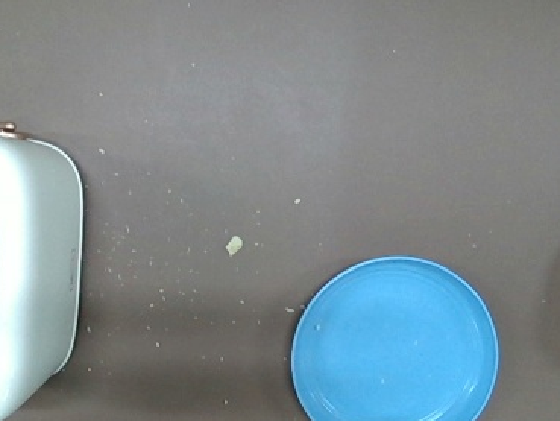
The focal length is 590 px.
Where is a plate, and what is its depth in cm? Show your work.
Position in the image: (396, 347)
Edge pixels: (295, 337), (497, 374)
Apparent size = √((497 − 295)² + (374 − 337)²) = 205 px
Actual size ≈ 19.6 cm
Depth = focal length × actual size ÷ apparent size = 590 × 19.6 ÷ 205 = 56.4 cm
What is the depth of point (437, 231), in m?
0.57
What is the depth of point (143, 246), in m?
0.57
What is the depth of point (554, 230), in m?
0.57
